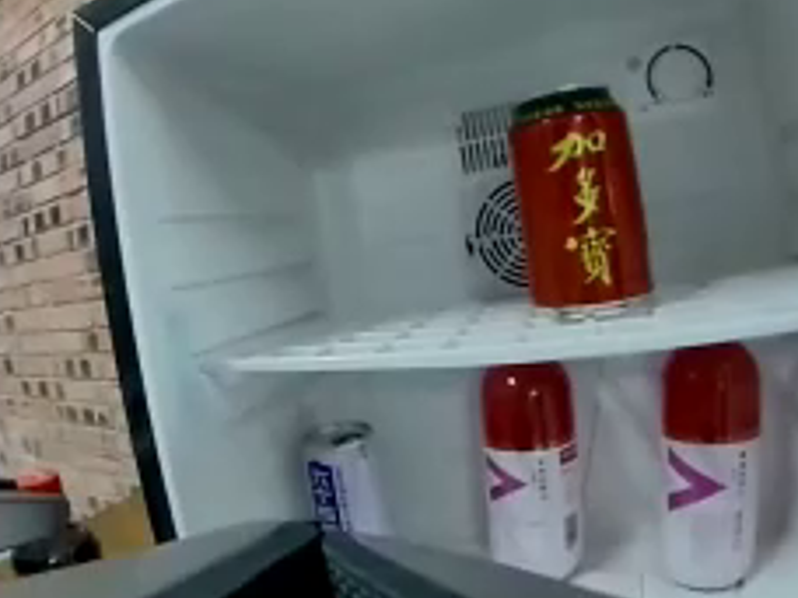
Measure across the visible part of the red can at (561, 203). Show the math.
Actual span ≈ 6.0 cm
Edge pixels: (520, 208), (639, 194)
Apparent span = √((639 − 520)² + (208 − 194)²) = 120 px
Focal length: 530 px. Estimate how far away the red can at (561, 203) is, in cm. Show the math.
Distance = focal length × actual span ÷ apparent span = 530 × 6.0 ÷ 120 = 26.5 cm
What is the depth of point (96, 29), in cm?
27.0
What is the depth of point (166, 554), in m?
0.092
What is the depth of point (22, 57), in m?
1.136
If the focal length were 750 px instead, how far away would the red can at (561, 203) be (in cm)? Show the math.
Distance = focal length × actual span ÷ apparent span = 750 × 6.0 ÷ 120 = 37.5 cm
